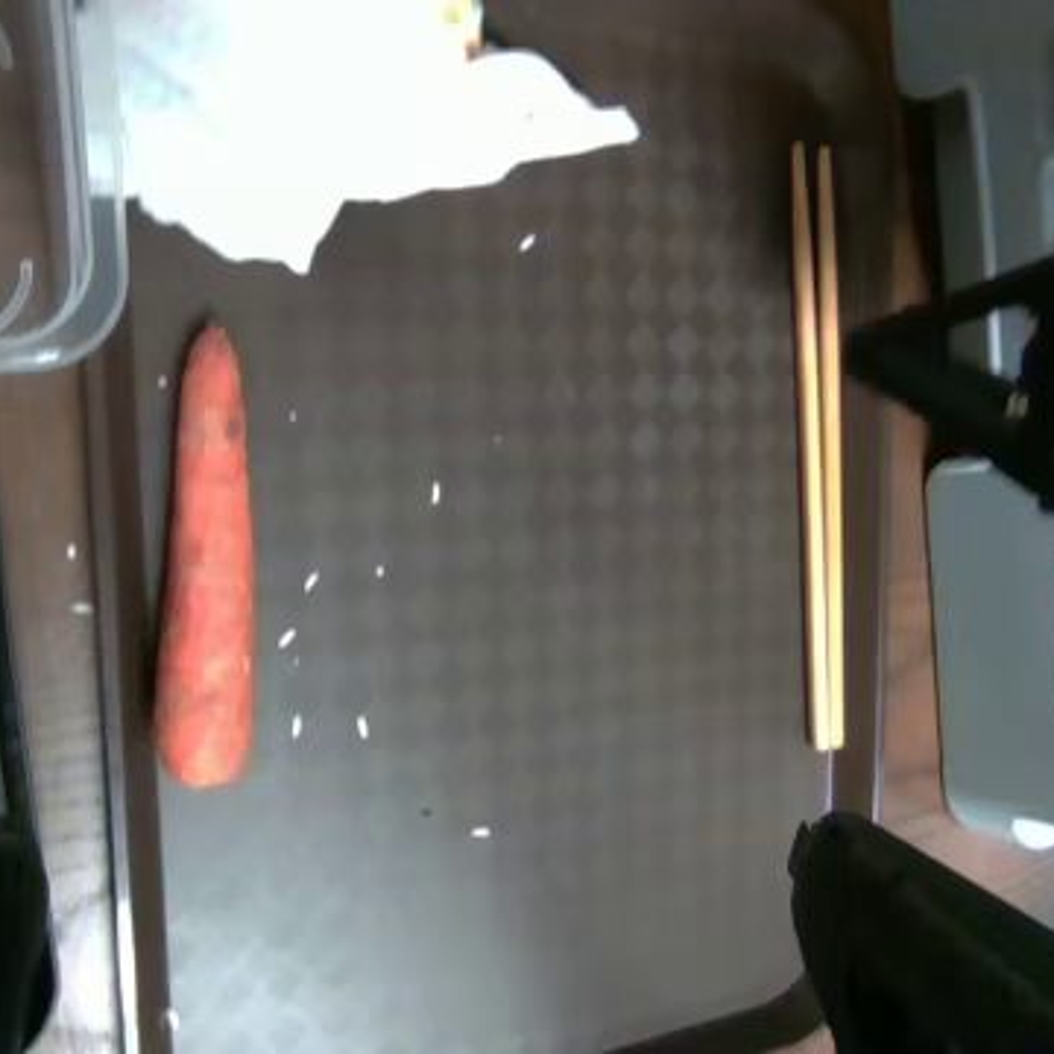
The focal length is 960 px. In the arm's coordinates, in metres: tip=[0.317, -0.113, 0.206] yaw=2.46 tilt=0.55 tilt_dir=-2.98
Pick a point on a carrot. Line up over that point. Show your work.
Carrot: pixel (203, 660)
Where the gripper would land: (168, 608)
Error right in the picture ≈ 0.008 m
Error up in the picture ≈ -0.015 m
Picture right, in the arm's axes = (cos(yaw), sin(yaw)) = (cos(2.46), sin(2.46)) = (-0.777, 0.630)
Picture up, in the arm's axes = (-sin(yaw), cos(yaw)) = (-0.630, -0.777)
Move = error right · picture right + error up · picture up = 0.008 · (-0.777, 0.630) + (-0.015) · (-0.630, -0.777) = (0.003, 0.017) m
Target = tip + move = (0.317, -0.113) + (0.003, 0.017) = (0.320, -0.096) m
Length of the move = √(0.003² + 0.017²) = 0.017 m
Lined up before the move (within 0.02 m)? 0.017 < 0.02, so yes
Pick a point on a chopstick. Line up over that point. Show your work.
Chopstick: pixel (821, 727)
Where the gripper would land: (168, 608)
Error right in the picture ≈ 0.265 m
Error up in the picture ≈ -0.063 m
Picture right, in the arm's axes = (cos(yaw), sin(yaw)) = (cos(2.46), sin(2.46)) = (-0.777, 0.630)
Picture up, in the arm's axes = (-sin(yaw), cos(yaw)) = (-0.630, -0.777)
Move = error right · picture right + error up · picture up = 0.265 · (-0.777, 0.630) + (-0.063) · (-0.630, -0.777) = (-0.166, 0.216) m
Target = tip + move = (0.317, -0.113) + (-0.166, 0.216) = (0.151, 0.103) m
Length of the move = √((-0.166)² + 0.216²) = 0.272 m
Lined up before the move (within 0.02 m)? 0.272 ≥ 0.02, so no
